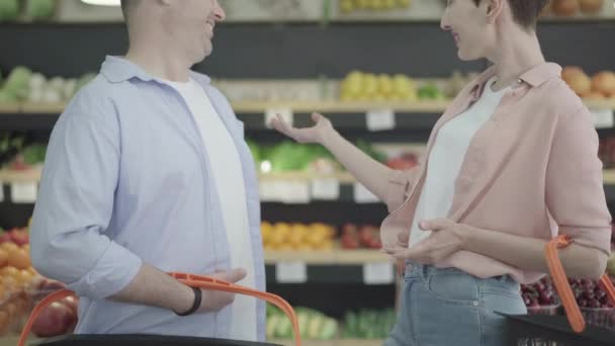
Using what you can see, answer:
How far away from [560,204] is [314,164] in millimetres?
3228

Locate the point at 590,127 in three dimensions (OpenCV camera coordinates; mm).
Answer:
(554, -88, 1595)

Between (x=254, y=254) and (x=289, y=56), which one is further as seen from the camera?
(x=289, y=56)

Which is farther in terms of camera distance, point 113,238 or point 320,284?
point 320,284

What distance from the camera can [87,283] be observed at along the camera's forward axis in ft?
4.75

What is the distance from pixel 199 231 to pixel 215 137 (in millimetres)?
236

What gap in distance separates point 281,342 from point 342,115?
4.27 feet

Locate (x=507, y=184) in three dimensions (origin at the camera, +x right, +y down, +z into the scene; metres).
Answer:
(0.41, 0.02, 1.66)

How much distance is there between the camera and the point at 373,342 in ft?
14.5

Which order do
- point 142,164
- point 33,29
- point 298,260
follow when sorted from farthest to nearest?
point 33,29 > point 298,260 > point 142,164

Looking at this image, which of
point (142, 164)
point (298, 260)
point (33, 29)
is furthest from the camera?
point (33, 29)

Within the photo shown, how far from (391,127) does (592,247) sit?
3.34 metres

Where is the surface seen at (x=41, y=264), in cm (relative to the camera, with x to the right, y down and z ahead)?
(-48, 17, 147)

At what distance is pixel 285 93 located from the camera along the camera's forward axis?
4891 mm

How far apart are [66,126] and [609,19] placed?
13.6ft

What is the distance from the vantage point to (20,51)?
5.16 metres

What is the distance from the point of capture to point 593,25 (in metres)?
5.04

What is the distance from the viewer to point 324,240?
4.60 metres

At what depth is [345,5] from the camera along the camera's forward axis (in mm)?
4879

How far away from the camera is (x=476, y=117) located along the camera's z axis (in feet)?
5.88

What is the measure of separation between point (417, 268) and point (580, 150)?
442mm

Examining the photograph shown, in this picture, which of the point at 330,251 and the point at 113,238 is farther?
the point at 330,251

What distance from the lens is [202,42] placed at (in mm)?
1797
